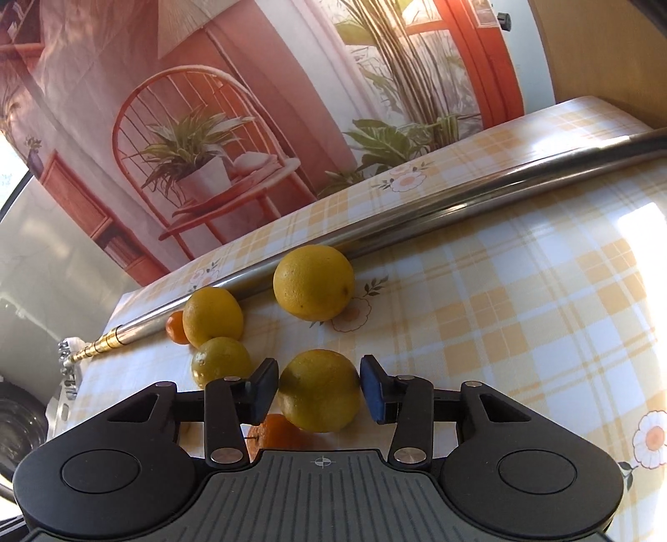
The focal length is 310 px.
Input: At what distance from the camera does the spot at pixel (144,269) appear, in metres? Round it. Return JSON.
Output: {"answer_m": 0.90}
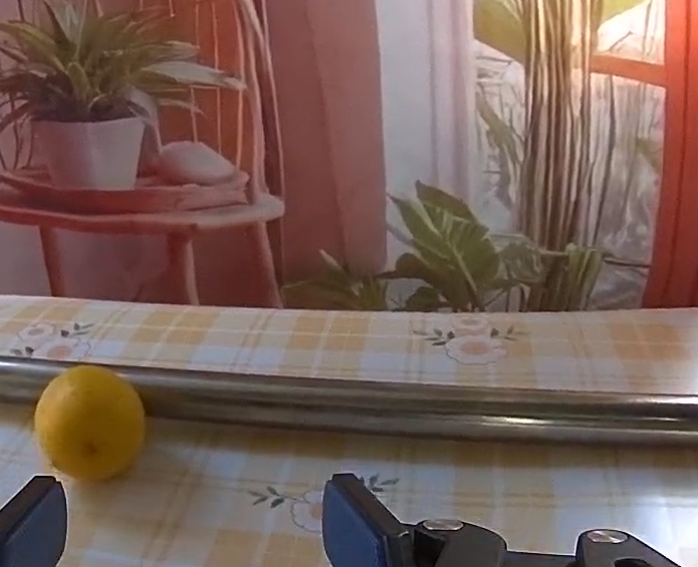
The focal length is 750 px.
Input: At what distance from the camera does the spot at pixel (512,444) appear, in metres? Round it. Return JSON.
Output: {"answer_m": 0.37}
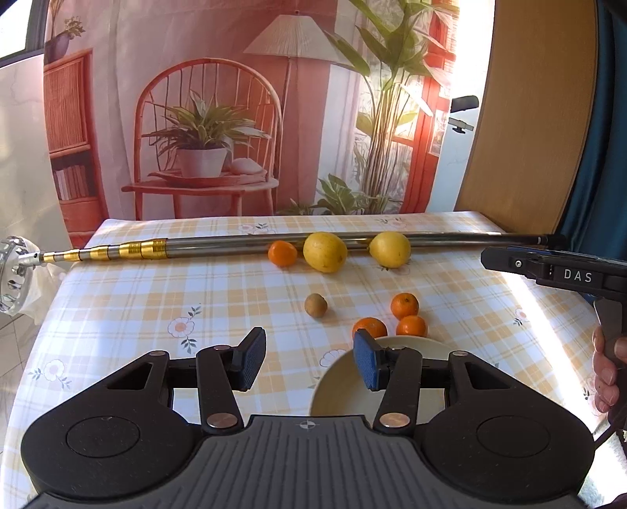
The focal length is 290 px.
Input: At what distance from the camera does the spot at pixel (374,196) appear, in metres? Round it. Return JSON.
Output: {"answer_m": 0.87}
